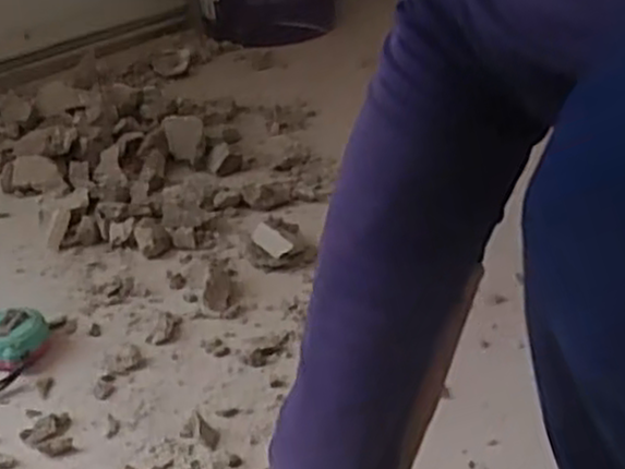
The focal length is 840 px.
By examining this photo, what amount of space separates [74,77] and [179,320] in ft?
1.950

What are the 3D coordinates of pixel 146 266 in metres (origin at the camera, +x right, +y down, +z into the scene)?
(-0.182, 0.033, 0.921)

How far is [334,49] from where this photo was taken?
1.483 meters

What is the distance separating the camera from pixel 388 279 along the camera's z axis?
0.405 meters

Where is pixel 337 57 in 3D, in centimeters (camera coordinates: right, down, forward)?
(4.3, -31.1, 145.0)

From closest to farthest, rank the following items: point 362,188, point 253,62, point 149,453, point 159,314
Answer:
point 362,188 < point 149,453 < point 159,314 < point 253,62

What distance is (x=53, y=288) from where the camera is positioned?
90.4 centimetres

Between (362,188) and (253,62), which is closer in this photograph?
(362,188)

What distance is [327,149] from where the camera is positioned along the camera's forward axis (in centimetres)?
115.3

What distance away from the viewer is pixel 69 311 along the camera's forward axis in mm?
860

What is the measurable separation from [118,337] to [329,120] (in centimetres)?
54.8

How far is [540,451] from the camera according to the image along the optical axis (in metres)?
0.683

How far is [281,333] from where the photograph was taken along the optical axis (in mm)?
812

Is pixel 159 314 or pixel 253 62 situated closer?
pixel 159 314

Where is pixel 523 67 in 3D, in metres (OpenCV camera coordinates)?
(0.087, -0.070, 0.349)

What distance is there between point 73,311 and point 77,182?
0.246 metres

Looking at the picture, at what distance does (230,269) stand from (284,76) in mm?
572

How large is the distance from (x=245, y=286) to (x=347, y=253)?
0.492m

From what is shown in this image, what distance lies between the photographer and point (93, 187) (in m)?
1.044

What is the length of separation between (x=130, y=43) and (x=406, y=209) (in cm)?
127.5

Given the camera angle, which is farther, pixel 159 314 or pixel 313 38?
pixel 313 38

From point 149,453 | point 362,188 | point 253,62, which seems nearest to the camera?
point 362,188

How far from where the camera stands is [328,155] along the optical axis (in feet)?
3.726
